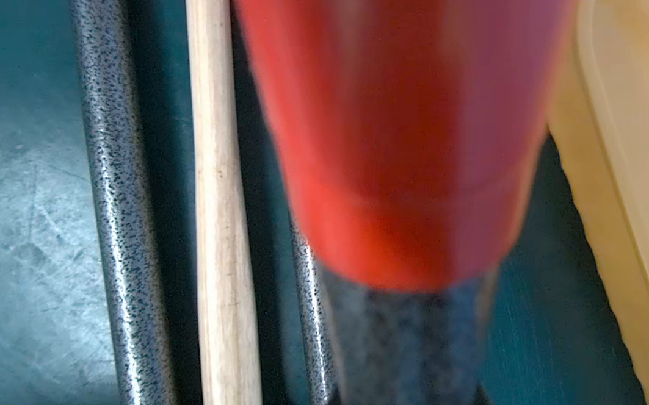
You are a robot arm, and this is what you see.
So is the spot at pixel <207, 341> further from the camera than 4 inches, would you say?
yes
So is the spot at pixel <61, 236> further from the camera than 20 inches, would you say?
no
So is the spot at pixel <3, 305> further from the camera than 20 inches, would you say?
no
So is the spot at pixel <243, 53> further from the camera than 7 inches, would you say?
yes
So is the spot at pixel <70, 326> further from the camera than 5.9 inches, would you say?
yes
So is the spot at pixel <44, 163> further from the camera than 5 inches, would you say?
yes
